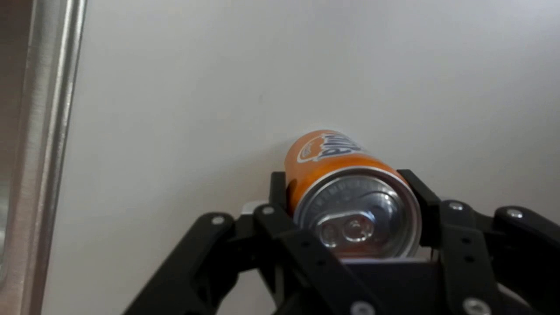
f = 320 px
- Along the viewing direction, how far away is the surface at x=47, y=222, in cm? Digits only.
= 23.8
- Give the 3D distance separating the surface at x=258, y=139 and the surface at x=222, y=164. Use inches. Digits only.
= 1.3
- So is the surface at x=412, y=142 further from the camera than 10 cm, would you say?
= Yes
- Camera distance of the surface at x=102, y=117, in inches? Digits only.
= 9.1
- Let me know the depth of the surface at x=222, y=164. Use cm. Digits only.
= 24.1
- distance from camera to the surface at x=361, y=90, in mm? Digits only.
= 230
